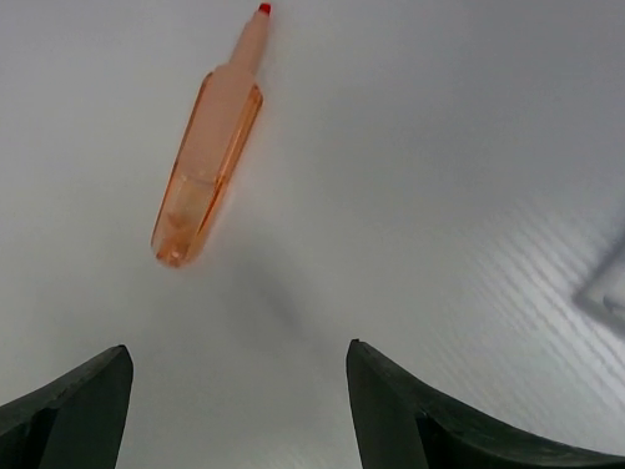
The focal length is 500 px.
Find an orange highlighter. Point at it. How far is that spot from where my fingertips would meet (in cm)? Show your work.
Where the fingertips would meet: pixel (238, 354), depth: about 14.9 cm
Orange highlighter: pixel (230, 99), depth: about 19.9 cm
Forward = object depth - fingertip depth = 19.9 - 14.9 = 5.0 cm
Right of the fingertips: about -0.5 cm
Down from the fingertips: about -9.6 cm
Distance = sqrt(forward^2 + right^2 + down^2) = sqrt(5.0^2 + (-0.5)^2 + (-9.6)^2) = 10.8 cm
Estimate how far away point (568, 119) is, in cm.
17.7
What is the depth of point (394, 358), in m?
0.194
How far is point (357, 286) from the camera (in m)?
0.198
